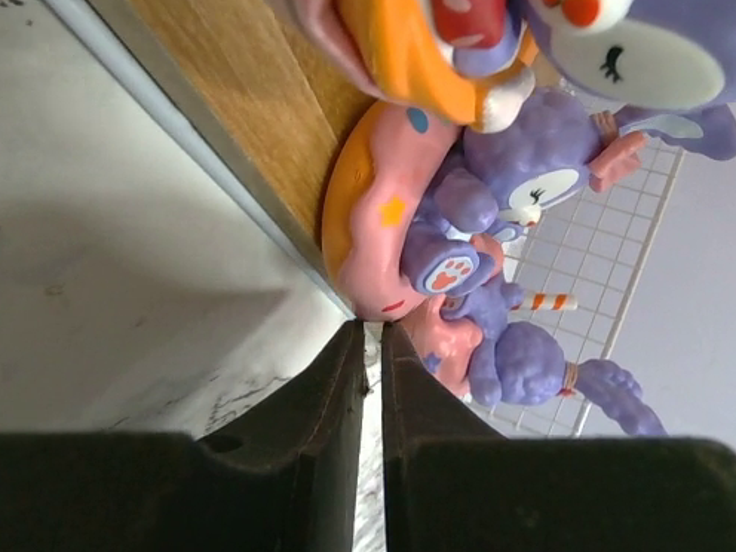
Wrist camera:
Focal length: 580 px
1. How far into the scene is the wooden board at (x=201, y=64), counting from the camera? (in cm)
8.7 centimeters
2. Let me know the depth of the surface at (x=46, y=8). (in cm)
7.7 centimeters
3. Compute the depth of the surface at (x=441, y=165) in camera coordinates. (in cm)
12.6 centimeters
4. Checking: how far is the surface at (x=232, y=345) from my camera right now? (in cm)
14.3 centimeters
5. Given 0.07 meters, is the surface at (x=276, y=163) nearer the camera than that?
no
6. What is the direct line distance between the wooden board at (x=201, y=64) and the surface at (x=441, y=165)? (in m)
0.057 meters
